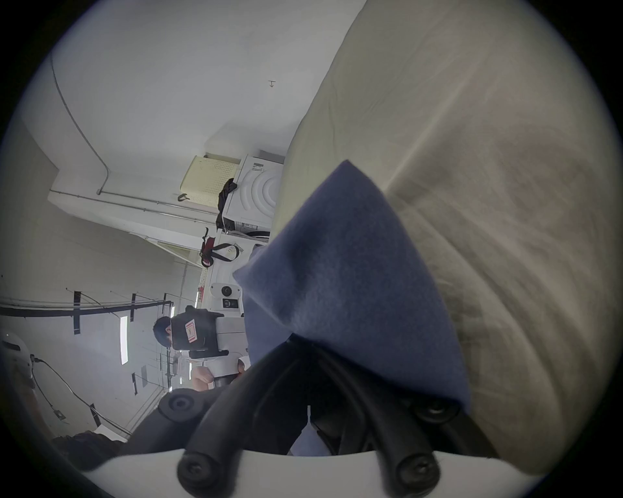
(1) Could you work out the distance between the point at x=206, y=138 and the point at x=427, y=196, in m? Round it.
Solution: Around 1.72 m.
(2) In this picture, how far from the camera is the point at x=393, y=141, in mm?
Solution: Around 107 mm.
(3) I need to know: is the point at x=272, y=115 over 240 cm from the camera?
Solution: No.
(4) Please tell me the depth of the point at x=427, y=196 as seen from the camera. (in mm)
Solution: Around 76 mm.
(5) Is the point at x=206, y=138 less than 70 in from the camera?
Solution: Yes.
